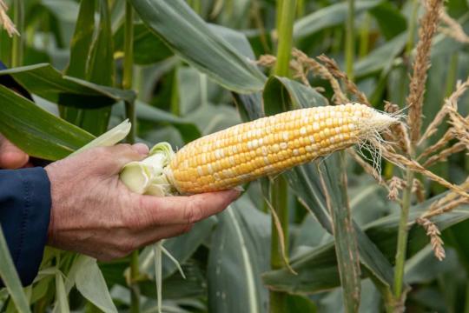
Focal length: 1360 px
real length of the corn cob located at (264,148) in cm?
21.5 centimetres
With the gripper opened to 2 centimetres, will the corn cob located at (264,148) fit between the fingers? (yes/no)
No
